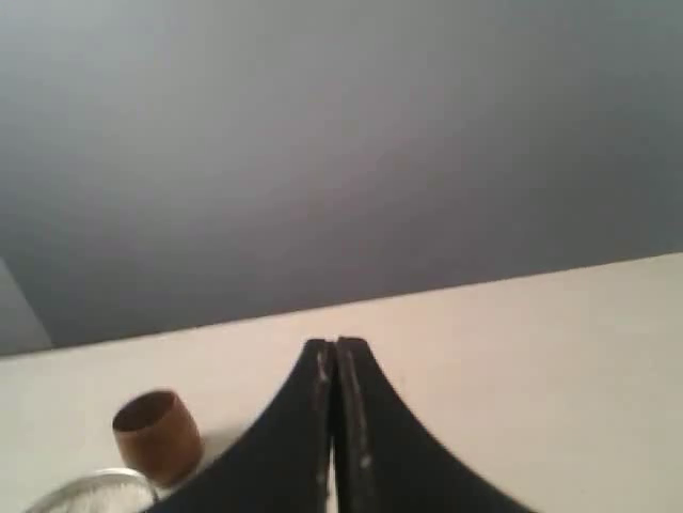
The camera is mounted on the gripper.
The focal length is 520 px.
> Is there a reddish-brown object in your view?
Yes, there is a reddish-brown object in view.
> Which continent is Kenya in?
Kenya is in Africa.
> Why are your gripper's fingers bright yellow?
My gripper's fingers aren't bright yellow; they are black.
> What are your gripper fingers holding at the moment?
My gripper doesn't appear to be holding anything.
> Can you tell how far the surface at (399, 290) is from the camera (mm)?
About 1028 millimeters
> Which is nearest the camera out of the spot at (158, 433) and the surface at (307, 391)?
The surface at (307, 391)
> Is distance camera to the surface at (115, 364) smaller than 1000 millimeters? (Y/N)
Y
